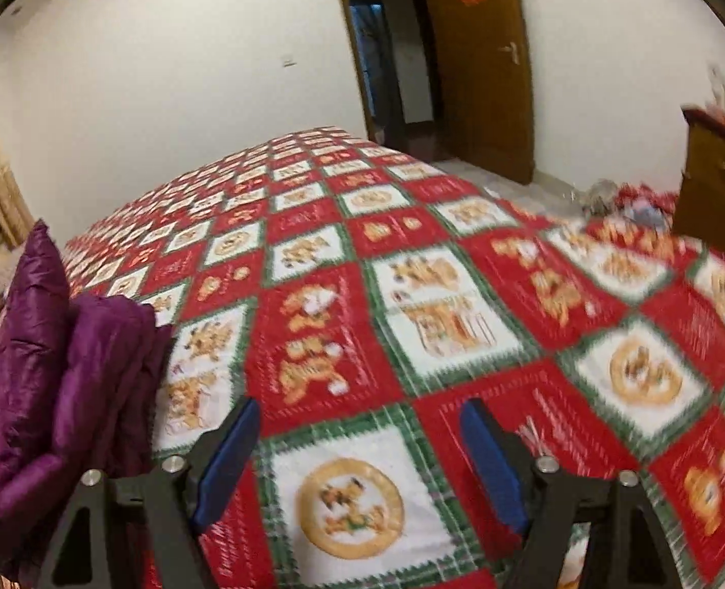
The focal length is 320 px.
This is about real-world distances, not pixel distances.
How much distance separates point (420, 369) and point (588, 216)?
1661 mm

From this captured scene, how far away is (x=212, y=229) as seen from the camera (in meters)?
0.448

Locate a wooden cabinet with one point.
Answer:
(724, 195)

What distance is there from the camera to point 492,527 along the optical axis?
103mm

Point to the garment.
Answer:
(55, 379)

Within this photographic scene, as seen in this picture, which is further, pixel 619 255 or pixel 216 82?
pixel 216 82

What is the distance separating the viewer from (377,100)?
3309 mm

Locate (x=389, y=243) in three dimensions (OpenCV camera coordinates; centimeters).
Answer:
(2.7, -5.0, 30.6)

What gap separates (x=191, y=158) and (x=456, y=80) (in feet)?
6.776

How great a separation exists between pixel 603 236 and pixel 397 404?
0.294 metres

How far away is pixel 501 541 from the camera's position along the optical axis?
9.7 centimetres

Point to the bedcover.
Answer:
(418, 302)

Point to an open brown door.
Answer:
(479, 72)

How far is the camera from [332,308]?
24.1cm

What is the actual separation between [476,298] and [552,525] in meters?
0.189

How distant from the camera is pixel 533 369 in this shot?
0.167m

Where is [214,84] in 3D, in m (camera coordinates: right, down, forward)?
(-0.949, -1.409, 1.549)

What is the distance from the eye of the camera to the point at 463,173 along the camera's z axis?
2.202m

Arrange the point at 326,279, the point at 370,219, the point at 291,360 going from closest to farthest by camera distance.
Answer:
1. the point at 291,360
2. the point at 326,279
3. the point at 370,219

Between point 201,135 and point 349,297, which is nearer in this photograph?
point 349,297

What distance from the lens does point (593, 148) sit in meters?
1.250
